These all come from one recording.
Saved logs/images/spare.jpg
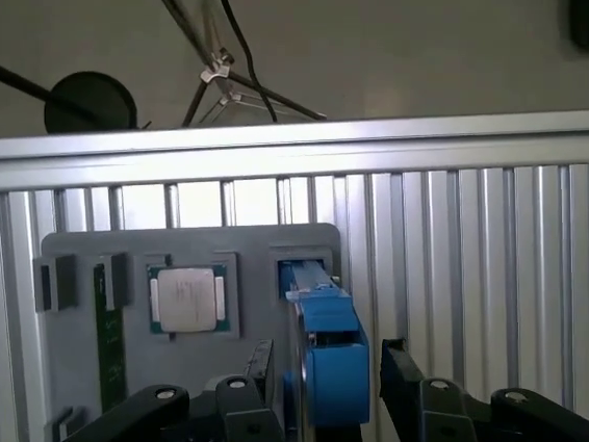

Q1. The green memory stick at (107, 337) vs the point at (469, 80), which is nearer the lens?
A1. the green memory stick at (107, 337)

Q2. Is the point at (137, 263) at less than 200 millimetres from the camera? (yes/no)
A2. no

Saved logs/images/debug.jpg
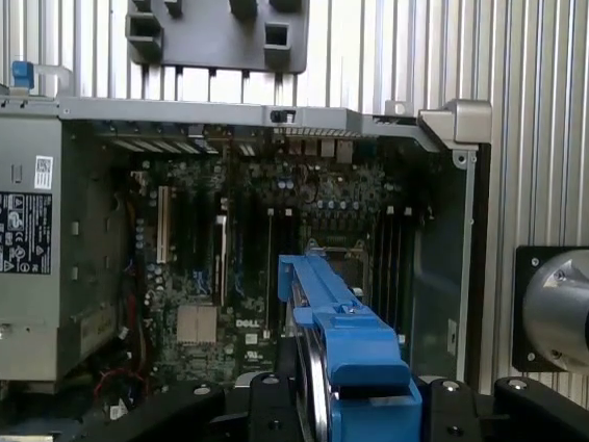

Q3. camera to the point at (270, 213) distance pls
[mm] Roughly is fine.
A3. 450 millimetres

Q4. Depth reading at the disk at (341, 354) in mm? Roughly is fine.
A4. 103 millimetres

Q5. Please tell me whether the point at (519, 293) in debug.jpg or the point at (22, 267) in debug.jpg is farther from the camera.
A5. the point at (519, 293) in debug.jpg

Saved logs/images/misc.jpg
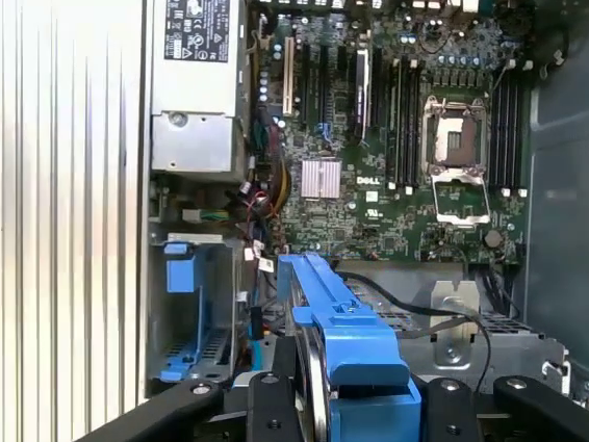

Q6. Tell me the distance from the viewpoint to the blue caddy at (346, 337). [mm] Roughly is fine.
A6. 108 millimetres

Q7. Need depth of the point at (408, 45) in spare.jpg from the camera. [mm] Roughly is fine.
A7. 1098 millimetres

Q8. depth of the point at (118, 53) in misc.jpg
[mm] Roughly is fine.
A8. 484 millimetres

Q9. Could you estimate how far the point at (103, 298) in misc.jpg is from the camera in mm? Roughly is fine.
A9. 489 millimetres

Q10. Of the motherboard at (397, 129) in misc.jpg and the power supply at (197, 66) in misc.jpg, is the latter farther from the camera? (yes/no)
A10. no

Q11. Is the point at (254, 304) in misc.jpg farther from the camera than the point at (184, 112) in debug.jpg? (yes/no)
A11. yes

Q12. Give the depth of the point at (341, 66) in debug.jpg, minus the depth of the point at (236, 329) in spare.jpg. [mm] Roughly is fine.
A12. 216 millimetres

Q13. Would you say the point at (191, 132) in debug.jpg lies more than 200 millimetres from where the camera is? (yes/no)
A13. yes

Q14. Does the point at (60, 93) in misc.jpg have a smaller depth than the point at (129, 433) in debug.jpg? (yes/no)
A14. no

